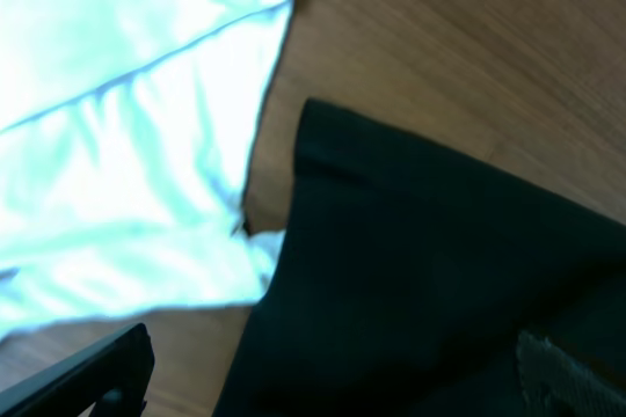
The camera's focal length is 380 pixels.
Drag the black garment seen at (x=441, y=255) horizontally toward the nearest side edge of the frame. Which of its sides is at the front, right or left?
right
Assuming grippers parked at each side edge of the image and the closer one picks things up, will the right gripper pick up the black garment seen at (x=441, y=255)?
yes
